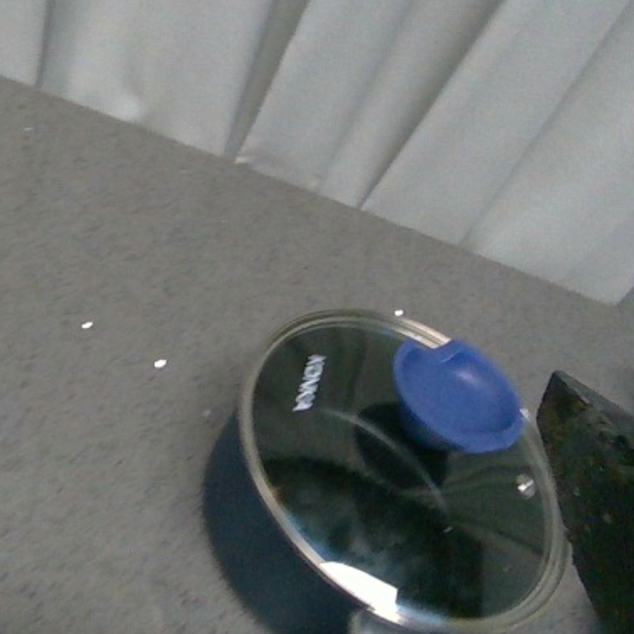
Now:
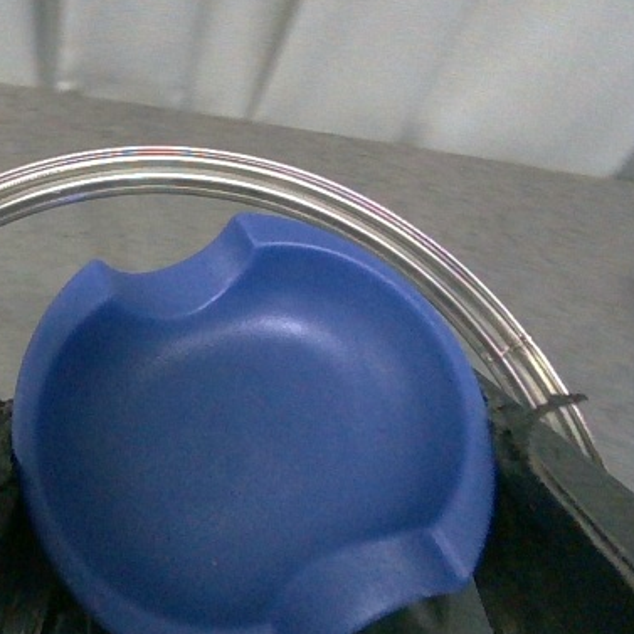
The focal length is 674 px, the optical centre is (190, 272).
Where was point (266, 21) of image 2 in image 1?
[385, 143]
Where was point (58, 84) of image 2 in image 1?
[236, 158]
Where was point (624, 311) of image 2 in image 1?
[605, 385]
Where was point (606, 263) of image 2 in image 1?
[597, 353]
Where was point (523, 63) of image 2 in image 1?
[554, 203]
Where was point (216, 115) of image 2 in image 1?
[336, 199]
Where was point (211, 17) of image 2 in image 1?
[349, 134]
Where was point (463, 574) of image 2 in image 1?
moved
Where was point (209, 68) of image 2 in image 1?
[339, 167]
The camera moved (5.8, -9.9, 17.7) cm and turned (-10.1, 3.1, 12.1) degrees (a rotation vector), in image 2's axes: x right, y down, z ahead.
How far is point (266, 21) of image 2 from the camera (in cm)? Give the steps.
Match in image 1: (385, 143)
Lens distortion: small
Corrected for the turn = (385, 143) rotated by (10.1, -3.1, -12.1) degrees = (311, -19)
Disparity in x = 311 - 266 = 45 px
Pixels from centre = 311 - 190 = 121 px
Depth = (focal length * move right - pixels from centre * move ahead) / disparity = (674 * 5.8 - 121 * 17.7) / 45 = (3909.2 - 2141.7) / 45 = 1767.5 / 45 = 39.3 cm
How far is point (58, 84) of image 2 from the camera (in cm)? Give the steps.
Match in image 1: (236, 158)
Lens distortion: small
Corrected for the turn = (236, 158) rotated by (10.1, -3.1, -12.1) degrees = (162, 28)
Disparity in x = 162 - 58 = 104 px
Pixels from centre = 162 - 190 = -28 px
Depth = (focal length * move right - pixels from centre * move ahead) / disparity = (674 * 5.8 - (-28) * 17.7) / 104 = (3909.2 - (-495.6)) / 104 = 4404.8 / 104 = 42.4 cm
